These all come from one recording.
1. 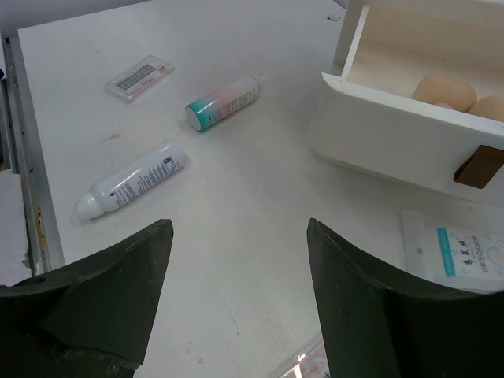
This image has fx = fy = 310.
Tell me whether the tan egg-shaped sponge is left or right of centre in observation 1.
right

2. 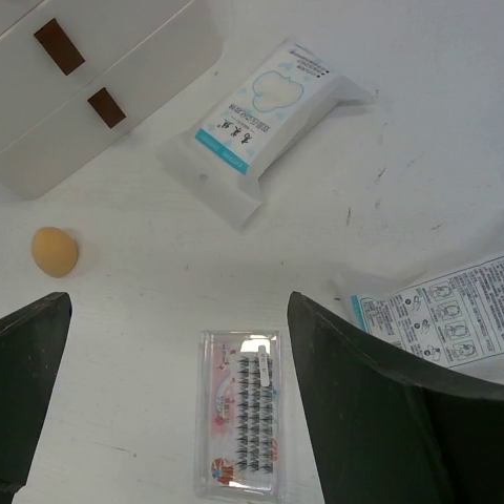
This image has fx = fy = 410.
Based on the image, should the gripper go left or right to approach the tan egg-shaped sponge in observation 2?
left

